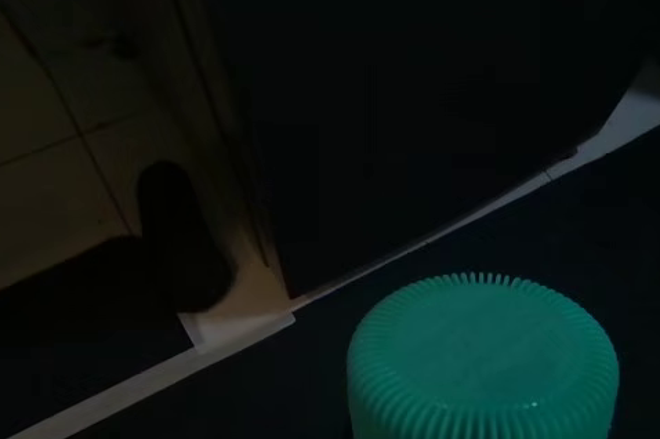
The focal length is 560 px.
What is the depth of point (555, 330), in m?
0.071
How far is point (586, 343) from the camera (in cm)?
7.0
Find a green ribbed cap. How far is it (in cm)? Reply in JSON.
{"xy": [479, 399], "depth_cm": 6.2}
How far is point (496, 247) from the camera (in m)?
0.624
